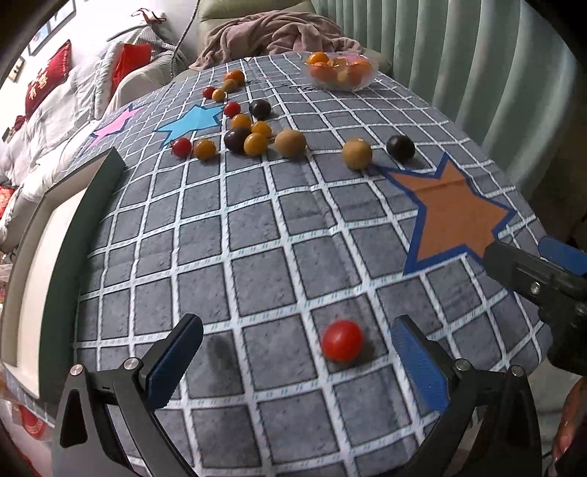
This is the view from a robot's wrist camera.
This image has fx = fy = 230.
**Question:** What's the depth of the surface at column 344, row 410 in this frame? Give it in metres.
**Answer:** Around 0.090 metres.

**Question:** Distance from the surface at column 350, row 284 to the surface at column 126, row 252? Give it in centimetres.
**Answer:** Around 17.3 centimetres.

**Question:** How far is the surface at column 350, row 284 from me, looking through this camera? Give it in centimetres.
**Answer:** I'd estimate 12.6 centimetres.

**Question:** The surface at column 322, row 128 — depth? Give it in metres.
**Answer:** I'd say 0.215 metres.

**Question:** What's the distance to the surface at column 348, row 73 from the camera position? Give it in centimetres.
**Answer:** It's about 24.1 centimetres away.

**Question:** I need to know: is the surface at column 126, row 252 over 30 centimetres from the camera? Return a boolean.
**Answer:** False

